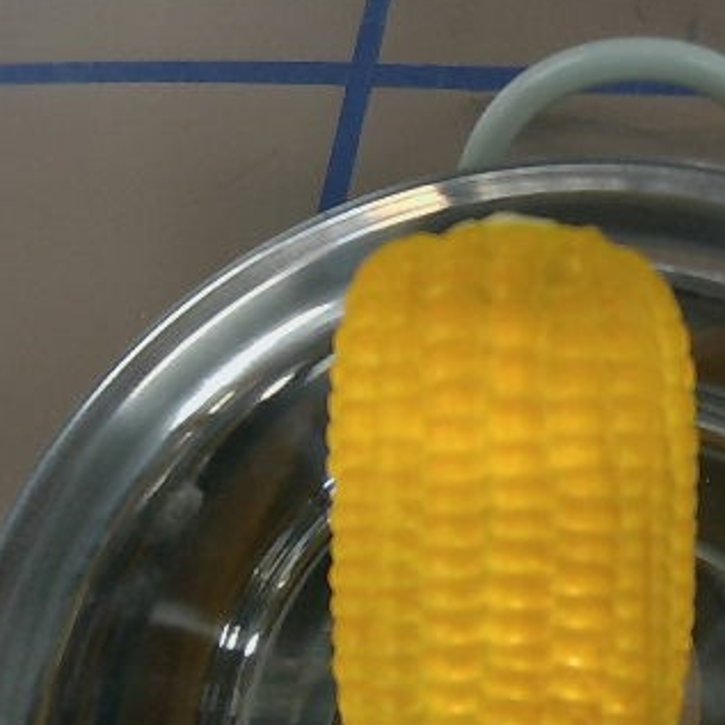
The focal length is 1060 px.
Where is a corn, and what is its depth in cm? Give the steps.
Location: (513, 435)
Endpoints: (335, 616), (691, 616)
Size in the image = 691 - 335 = 356 px
Real size ≈ 5.0 cm
Depth = focal length × real size / size in the image = 1060 × 5.0 / 356 = 14.9 cm
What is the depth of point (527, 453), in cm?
13.7
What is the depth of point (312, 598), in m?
0.273
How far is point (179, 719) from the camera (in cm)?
25.8
